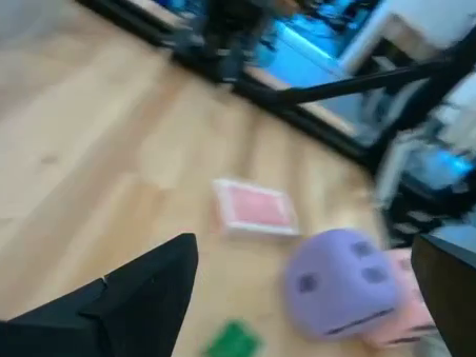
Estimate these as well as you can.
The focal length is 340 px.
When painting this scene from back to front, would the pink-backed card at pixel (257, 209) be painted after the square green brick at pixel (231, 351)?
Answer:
No
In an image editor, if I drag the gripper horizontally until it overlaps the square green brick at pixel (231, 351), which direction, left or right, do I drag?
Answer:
Left
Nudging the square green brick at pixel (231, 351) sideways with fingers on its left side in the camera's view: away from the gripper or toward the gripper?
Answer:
Toward the gripper
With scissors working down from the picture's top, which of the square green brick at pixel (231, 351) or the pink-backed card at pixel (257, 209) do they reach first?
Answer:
The pink-backed card
